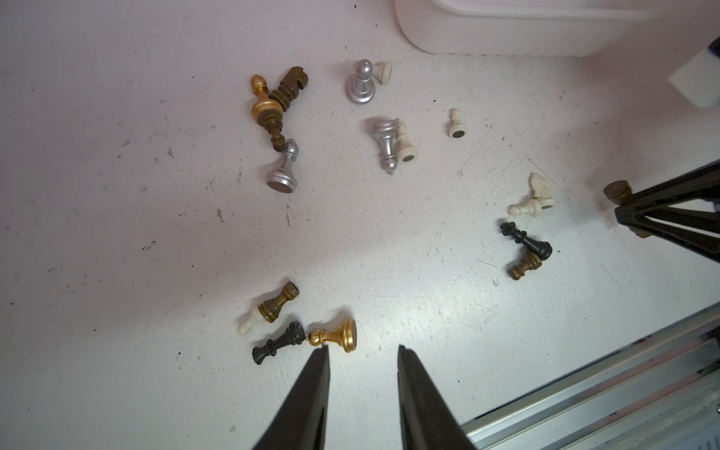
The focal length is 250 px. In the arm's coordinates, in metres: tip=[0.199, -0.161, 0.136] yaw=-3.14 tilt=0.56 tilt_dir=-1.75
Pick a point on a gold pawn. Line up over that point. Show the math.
Gold pawn: at (338, 336)
Spot straight below the gripper: (344, 294)
Gap right in the picture: about -0.006 m
Gap up in the picture: about -0.028 m
Picture right, in the arm's axes = (cos(yaw), sin(yaw)) = (cos(-3.14), sin(-3.14)) = (-1.000, -0.002)
Picture up, in the arm's axes = (-sin(yaw), cos(yaw)) = (0.002, -1.000)
Move = gap right * picture right + gap up * picture up = -0.006 * (-1.000, -0.002) + (-0.028) * (0.002, -1.000) = (0.006, 0.028) m
Target = tip + move = (0.199, -0.161) + (0.006, 0.028) = (0.205, -0.133) m
Distance to move = sqrt(0.006^2 + 0.028^2) = 0.029 m
Lined up to begin with (within 0.02 m)? 0.029 >= 0.02, so no
